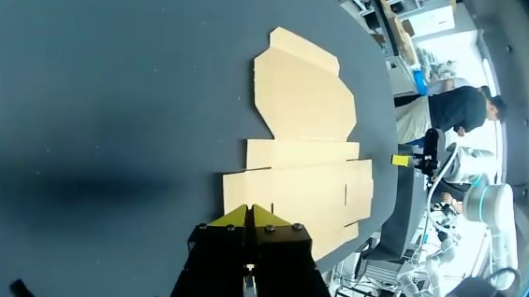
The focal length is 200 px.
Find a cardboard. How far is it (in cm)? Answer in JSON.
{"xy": [264, 153], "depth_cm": 25.2}
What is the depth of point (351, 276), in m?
1.25
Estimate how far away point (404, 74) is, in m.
1.18
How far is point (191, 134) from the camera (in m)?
0.20
